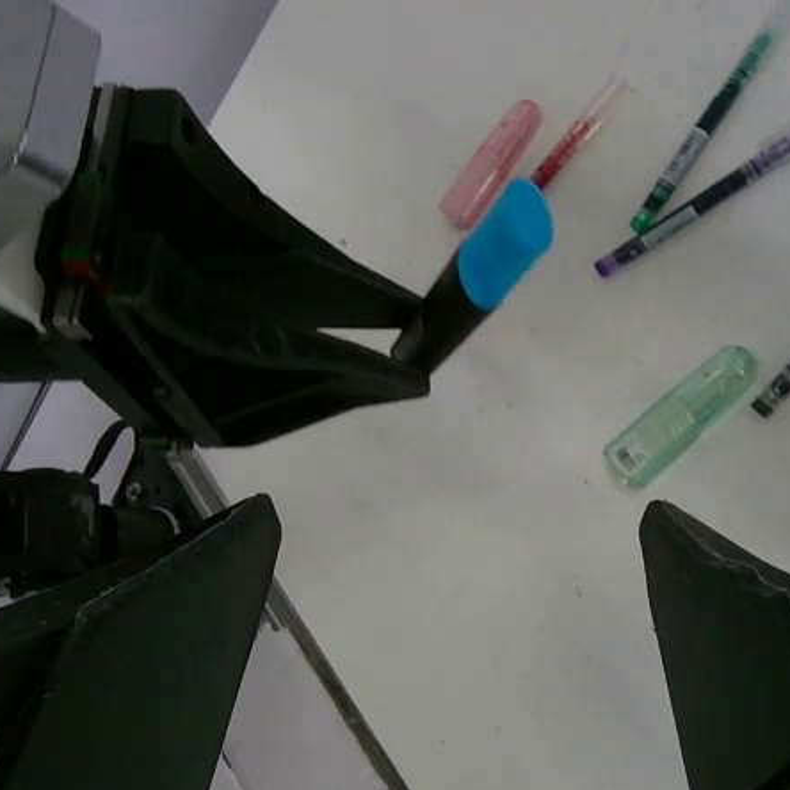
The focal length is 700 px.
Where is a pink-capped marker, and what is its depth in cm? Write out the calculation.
Location: (497, 155)
Opposite edges: (452, 221), (534, 103)
Apparent size = √((534 - 452)² + (221 - 103)²) = 144 px
Actual size ≈ 8.6 cm
Distance = focal length × actual size / apparent size = 700 × 8.6 / 144 = 41.8 cm
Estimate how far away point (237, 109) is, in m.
0.619
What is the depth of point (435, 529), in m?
0.415
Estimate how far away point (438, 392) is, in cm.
43.2
